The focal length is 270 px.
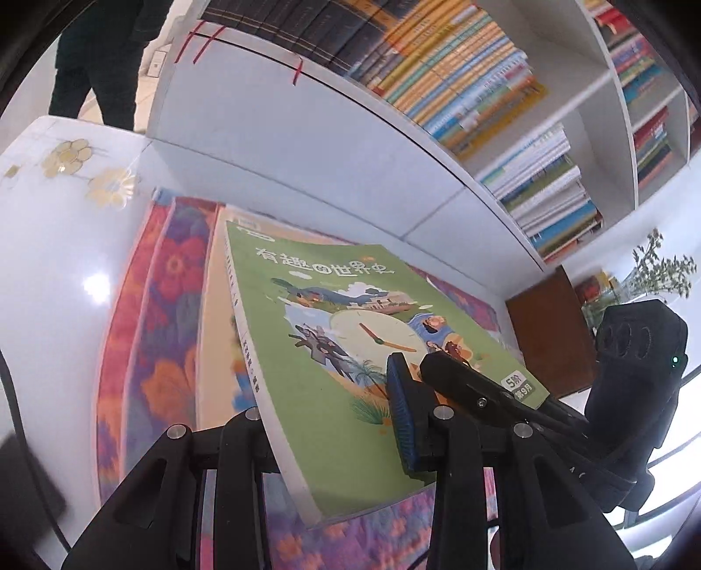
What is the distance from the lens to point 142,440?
0.430ft

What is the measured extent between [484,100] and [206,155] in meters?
0.433

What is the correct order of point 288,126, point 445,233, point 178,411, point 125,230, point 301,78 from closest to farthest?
point 178,411
point 125,230
point 301,78
point 288,126
point 445,233

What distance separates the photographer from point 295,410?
8.3 cm

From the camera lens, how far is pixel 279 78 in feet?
0.780

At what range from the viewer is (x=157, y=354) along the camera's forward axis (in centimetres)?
17.2

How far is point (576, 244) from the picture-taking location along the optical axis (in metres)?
0.567

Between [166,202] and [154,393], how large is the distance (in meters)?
0.202

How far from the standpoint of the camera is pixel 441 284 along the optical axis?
52.6 cm

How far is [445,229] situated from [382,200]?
156mm

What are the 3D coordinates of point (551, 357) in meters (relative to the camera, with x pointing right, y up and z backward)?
(0.591, -0.190, -0.601)

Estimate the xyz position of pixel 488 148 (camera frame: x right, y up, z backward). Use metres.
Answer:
(0.239, 0.243, -0.365)

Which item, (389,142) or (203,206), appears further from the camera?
(389,142)

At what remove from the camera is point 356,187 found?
40.2 cm

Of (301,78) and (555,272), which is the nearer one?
(301,78)

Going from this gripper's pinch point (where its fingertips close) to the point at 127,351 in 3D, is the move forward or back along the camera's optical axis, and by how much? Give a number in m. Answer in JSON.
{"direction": "forward", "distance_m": 0.026}

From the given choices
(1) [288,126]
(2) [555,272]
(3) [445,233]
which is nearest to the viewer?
(1) [288,126]

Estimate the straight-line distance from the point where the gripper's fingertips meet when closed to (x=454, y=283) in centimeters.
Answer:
50.6

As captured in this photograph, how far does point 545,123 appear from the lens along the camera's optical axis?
28.9 centimetres

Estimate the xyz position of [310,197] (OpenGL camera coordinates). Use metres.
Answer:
(-0.058, 0.149, -0.408)

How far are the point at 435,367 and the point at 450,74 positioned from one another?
1.287 ft

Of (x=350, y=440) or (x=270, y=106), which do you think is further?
(x=270, y=106)

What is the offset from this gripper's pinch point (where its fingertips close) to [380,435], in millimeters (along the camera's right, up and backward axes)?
(12, -17, 43)

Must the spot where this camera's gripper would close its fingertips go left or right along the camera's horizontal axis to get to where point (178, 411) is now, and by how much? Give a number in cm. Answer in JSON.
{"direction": "left", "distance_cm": 12.9}

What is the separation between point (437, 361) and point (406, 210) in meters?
0.379

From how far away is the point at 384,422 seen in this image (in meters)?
0.095
